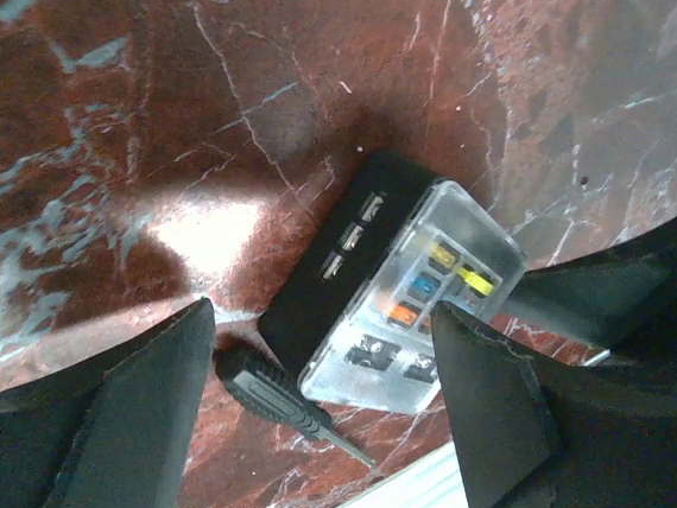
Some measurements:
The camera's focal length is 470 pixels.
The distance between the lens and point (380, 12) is 5.8in.
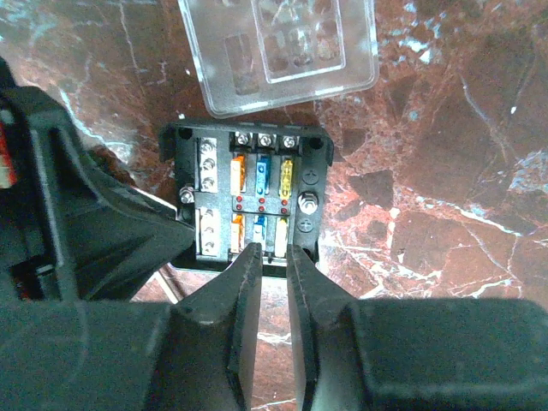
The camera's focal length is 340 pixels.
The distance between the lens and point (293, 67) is 6.4in.
